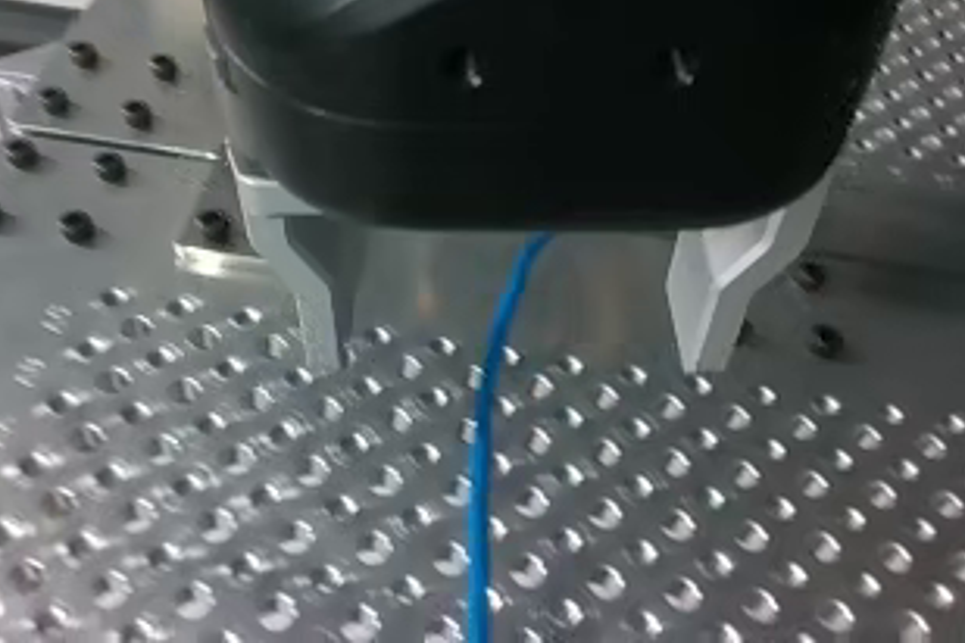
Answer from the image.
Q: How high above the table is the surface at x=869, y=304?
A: 0.0 inches
